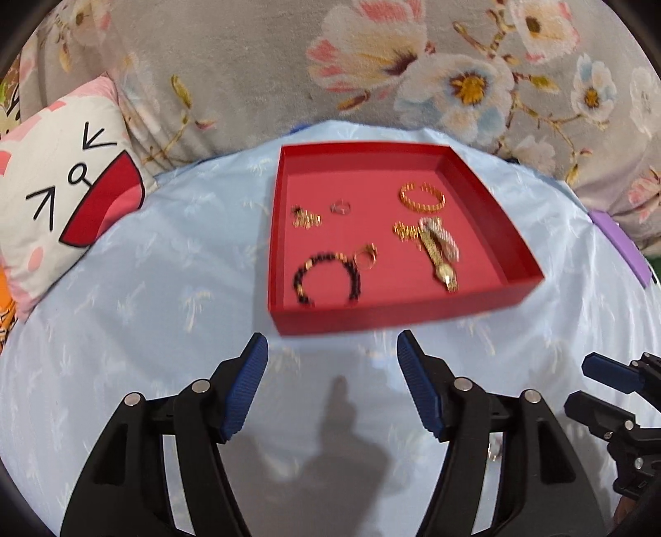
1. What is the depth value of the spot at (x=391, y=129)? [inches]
14.8
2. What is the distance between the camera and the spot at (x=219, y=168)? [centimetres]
36.9
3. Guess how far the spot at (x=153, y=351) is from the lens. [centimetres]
17.6
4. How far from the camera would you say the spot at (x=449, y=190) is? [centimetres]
32.1
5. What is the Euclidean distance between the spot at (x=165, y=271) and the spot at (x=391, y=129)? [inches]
15.7
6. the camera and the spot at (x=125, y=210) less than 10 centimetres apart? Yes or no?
no
